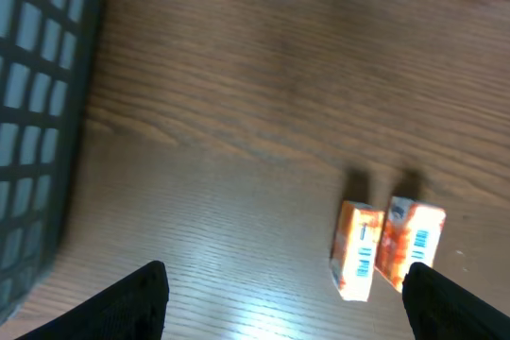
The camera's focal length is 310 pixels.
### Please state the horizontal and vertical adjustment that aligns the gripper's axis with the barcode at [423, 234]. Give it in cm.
right 11.3, down 8.3

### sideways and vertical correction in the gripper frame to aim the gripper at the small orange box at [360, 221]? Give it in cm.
right 6.1, down 7.1

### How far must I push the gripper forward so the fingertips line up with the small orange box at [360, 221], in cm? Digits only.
13.0

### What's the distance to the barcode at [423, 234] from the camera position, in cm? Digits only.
24.6

